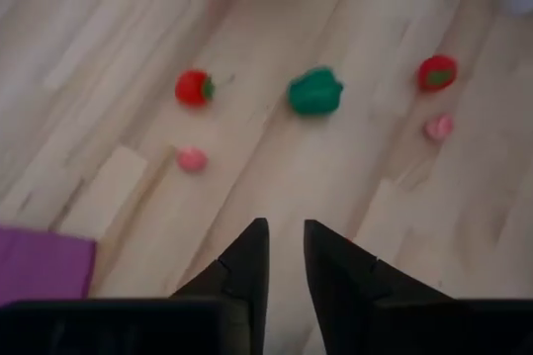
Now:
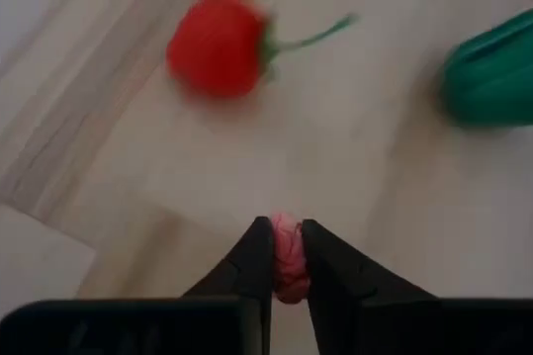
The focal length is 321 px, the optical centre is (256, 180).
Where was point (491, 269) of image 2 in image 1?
[308, 177]
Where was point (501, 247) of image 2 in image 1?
[315, 168]
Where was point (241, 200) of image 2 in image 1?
[200, 145]
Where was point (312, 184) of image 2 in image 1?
[230, 140]
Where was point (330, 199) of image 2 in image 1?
[237, 145]
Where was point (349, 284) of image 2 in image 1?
on the gripper
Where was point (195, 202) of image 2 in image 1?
[183, 145]
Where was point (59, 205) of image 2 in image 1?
[136, 145]
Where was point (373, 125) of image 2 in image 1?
[260, 116]
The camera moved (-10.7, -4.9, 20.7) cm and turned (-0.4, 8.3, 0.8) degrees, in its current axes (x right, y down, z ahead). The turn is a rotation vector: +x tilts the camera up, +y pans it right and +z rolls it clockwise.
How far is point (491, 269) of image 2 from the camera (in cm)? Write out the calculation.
Match in image 1: (308, 177)
Lens distortion: small
With the camera's turn undone = (308, 177) rotated by (0.4, -8.3, -0.8) degrees = (261, 174)
Parallax in x = 261 - 491 = -230 px
Pixels from centre = 261 - 256 = 5 px
Depth = (focal length * move right - pixels from centre * move ahead) / parallax = (321 * (-10.7) - 5 * 20.7) / (-230) = (-3434.7 - 103.5) / (-230) = -3538.2 / (-230) = 15.4 cm
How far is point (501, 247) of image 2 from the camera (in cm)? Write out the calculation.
Match in image 1: (315, 168)
Lens distortion: small
With the camera's turn undone = (315, 168) rotated by (0.4, -8.3, -0.8) degrees = (268, 165)
Parallax in x = 268 - 501 = -233 px
Pixels from centre = 268 - 256 = 12 px
Depth = (focal length * move right - pixels from centre * move ahead) / parallax = (321 * (-10.7) - 12 * 20.7) / (-233) = (-3434.7 - 248.4) / (-233) = -3683.1 / (-233) = 15.8 cm
